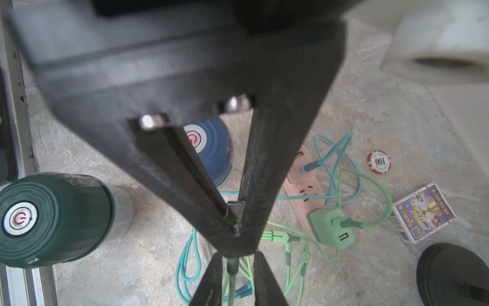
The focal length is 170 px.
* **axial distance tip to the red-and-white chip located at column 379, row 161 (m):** 0.22
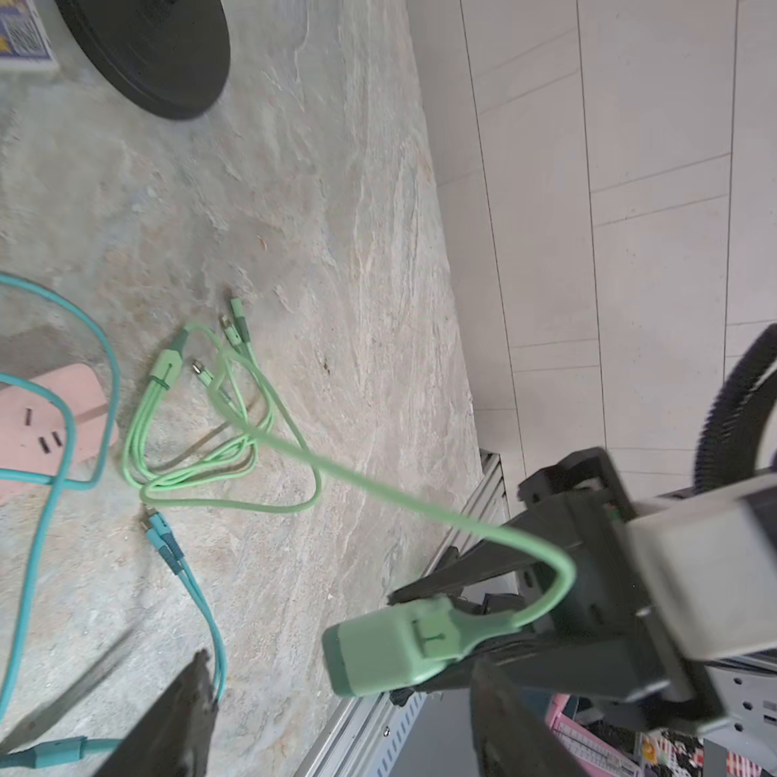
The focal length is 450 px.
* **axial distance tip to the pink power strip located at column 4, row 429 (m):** 0.12
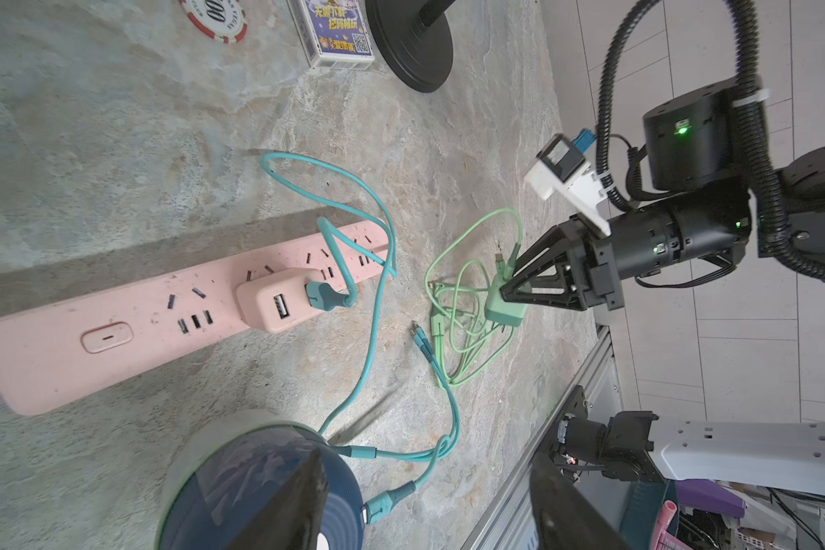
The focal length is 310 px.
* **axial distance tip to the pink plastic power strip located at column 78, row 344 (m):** 0.06
